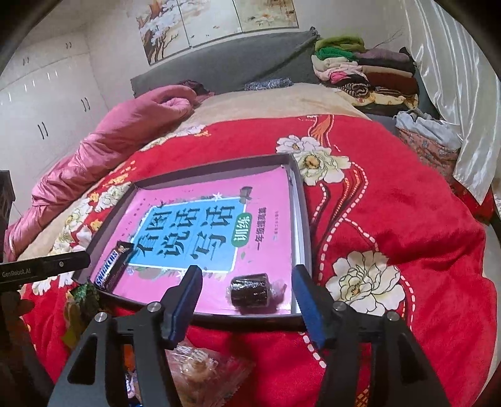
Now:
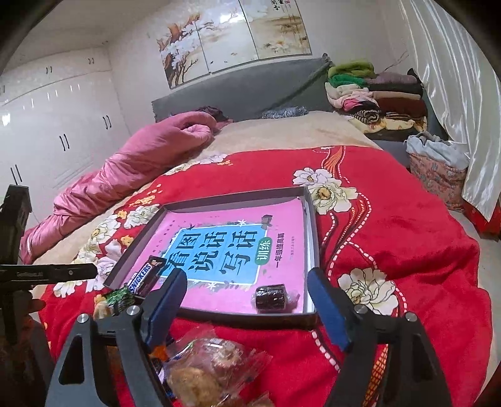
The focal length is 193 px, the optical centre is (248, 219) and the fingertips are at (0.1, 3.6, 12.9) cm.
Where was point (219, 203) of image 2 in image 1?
[194, 175]
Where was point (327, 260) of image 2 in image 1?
[319, 241]
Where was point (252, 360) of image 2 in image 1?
[230, 372]
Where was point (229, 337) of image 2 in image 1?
[203, 340]
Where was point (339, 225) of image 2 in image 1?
[332, 198]
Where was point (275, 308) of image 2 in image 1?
[255, 304]
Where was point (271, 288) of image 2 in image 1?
[250, 280]
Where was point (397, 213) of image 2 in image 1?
[396, 185]
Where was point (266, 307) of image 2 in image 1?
[244, 303]
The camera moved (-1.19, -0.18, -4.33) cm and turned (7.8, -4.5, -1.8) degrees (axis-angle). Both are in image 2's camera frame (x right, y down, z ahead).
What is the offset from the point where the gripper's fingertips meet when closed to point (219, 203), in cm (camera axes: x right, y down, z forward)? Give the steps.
Match in image 1: (194, 175)
Lens distortion: small
Without the rotation = (194, 175) rotated by (-7.8, 4.5, 1.8) degrees = (212, 201)
Parallax in x = 212 − 219 = -7 px, too small to triangulate
Depth by eye ≈ 36.9 cm
Right of the camera = (x − centre x) × depth ÷ focal length = (219 − 248) × 36.9 ÷ 193 = -5.5 cm
Down from the camera = (y − centre y) × depth ÷ focal length = (203 − 219) × 36.9 ÷ 193 = -3.1 cm
From the fingertips = (right, down, depth) − fingertips = (-5.5, -3.1, 36.9) − (0.1, 3.6, 12.9) = (-5.6, -6.7, 24.0) cm
Between the fingers? no
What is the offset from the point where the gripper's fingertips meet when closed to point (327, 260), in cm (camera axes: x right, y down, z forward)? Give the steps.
Match in image 1: (319, 241)
Lens distortion: too large to triangulate
Depth by eye ≈ 20.7 cm
Right of the camera ≈ 9.1 cm
Down from the camera ≈ 4.8 cm
From the fingertips = (right, down, depth) − fingertips = (9.1, 4.8, 20.7) − (0.1, 3.6, 12.9) = (9.0, 1.2, 7.8) cm
Between the fingers? no
